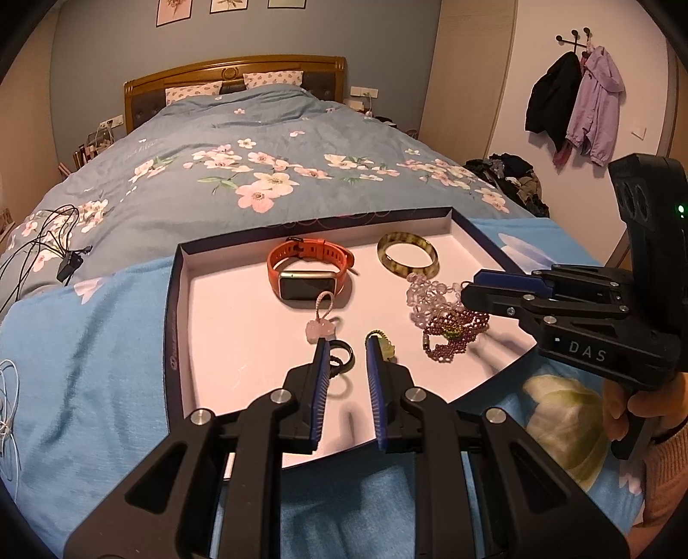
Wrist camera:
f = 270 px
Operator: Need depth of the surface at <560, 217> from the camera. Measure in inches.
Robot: 47.3 in
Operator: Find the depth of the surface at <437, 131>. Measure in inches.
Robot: 82.4 in
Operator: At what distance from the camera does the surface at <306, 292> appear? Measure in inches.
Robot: 7.8 in
